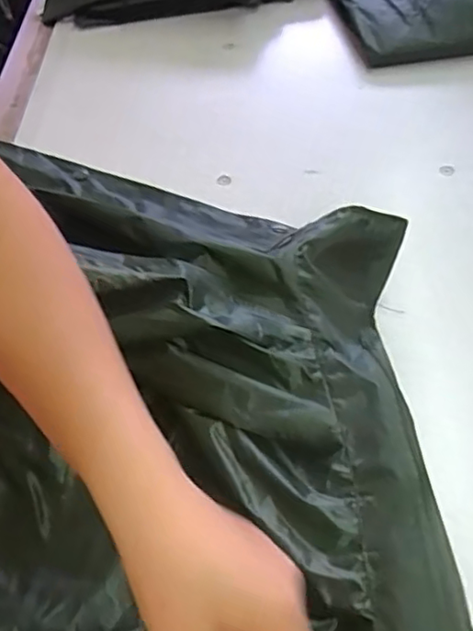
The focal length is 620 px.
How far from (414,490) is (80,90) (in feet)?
2.063

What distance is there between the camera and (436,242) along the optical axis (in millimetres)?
564

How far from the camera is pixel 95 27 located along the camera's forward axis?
81.4 centimetres

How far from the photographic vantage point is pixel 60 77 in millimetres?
784

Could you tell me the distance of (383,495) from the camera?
1.280 feet

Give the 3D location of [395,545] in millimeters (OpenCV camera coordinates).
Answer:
(93, 134, 371)

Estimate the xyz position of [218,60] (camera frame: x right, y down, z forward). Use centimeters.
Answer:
(-2.3, -32.1, 77.1)

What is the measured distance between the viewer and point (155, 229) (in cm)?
50.5

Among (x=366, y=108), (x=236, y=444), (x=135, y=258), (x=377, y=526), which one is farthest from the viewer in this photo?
(x=366, y=108)

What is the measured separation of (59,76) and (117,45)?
0.290ft

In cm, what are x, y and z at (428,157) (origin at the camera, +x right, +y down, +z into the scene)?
(19.1, -15.8, 61.8)

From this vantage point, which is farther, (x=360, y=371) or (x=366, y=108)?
(x=366, y=108)

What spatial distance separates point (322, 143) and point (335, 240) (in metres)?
0.197

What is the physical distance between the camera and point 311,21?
77.9 centimetres

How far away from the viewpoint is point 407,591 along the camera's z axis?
357 mm

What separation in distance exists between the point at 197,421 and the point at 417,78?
1.586 feet

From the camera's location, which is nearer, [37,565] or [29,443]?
[37,565]

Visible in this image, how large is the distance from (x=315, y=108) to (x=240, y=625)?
22.47 inches

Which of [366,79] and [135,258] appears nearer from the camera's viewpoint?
[135,258]

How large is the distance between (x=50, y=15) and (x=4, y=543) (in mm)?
697

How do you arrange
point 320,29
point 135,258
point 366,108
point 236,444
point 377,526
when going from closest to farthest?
point 377,526
point 236,444
point 135,258
point 366,108
point 320,29

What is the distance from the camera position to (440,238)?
56.5 cm

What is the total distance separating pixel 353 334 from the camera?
47.3cm
